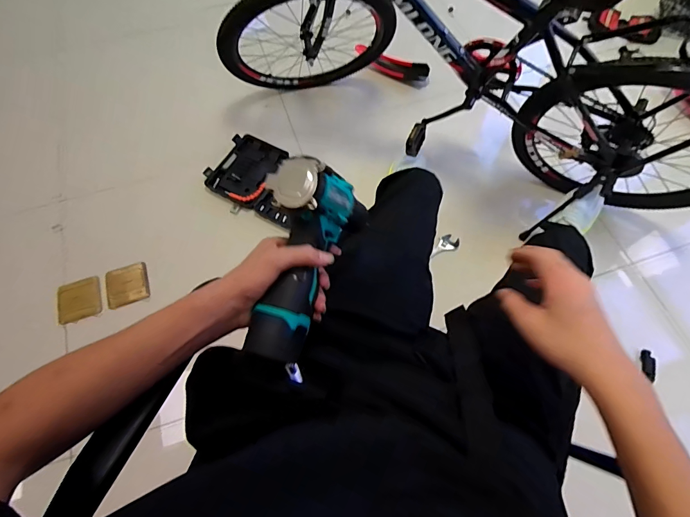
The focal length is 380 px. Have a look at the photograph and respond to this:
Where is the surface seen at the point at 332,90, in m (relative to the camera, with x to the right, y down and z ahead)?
(-0.048, -0.613, 1.375)

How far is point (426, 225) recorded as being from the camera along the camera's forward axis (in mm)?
644

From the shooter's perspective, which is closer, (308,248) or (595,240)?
(308,248)

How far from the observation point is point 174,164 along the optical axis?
4.832 feet

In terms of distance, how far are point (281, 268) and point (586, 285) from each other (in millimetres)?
280

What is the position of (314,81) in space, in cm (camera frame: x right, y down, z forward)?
(-11.4, -64.6, 137.0)

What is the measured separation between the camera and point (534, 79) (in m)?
1.174

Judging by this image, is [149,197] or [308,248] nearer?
[308,248]

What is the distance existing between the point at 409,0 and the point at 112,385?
36.81 inches

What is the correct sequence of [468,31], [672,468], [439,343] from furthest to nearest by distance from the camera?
1. [468,31]
2. [439,343]
3. [672,468]

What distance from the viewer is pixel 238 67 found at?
119.0 centimetres

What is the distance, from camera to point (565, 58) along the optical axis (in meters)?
0.806

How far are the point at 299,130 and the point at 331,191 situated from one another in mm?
1058

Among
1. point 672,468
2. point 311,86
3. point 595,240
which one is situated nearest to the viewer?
point 672,468

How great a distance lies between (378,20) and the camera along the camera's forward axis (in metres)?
1.104

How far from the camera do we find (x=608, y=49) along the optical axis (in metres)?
1.527

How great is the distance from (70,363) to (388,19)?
3.893ft

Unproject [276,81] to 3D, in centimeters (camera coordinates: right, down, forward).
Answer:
(-24.8, -63.7, 134.4)

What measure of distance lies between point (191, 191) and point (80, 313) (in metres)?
0.748

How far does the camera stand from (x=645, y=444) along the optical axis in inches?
11.64

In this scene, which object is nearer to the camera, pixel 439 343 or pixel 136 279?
pixel 439 343

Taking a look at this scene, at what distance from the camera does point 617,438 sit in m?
0.309

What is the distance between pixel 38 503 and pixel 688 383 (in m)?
1.719
